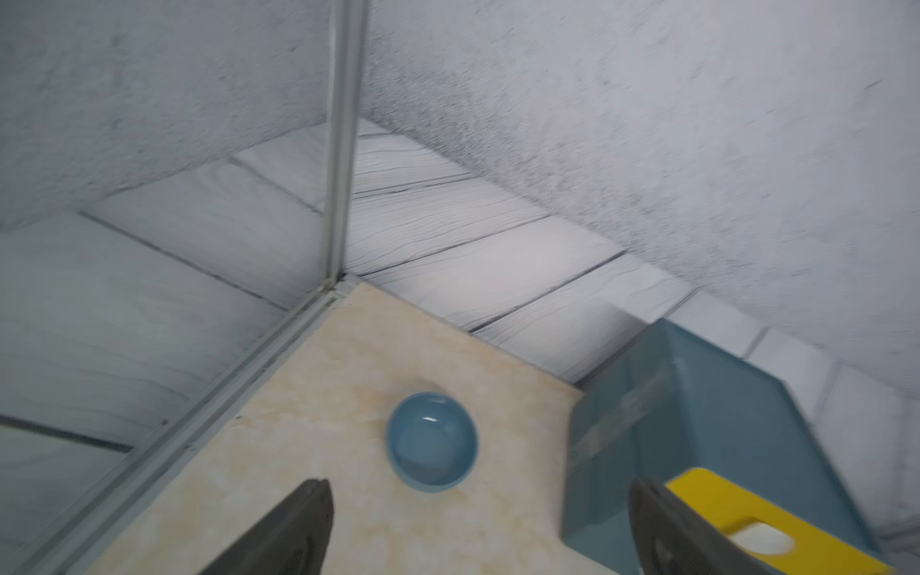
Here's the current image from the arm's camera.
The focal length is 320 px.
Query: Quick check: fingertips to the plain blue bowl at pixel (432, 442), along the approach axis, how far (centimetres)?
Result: 22.9
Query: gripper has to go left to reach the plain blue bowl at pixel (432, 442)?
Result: Yes.
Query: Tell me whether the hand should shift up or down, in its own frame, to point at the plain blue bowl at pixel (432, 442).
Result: down
